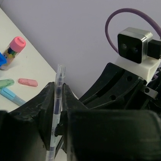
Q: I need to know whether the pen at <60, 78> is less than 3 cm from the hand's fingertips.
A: Yes
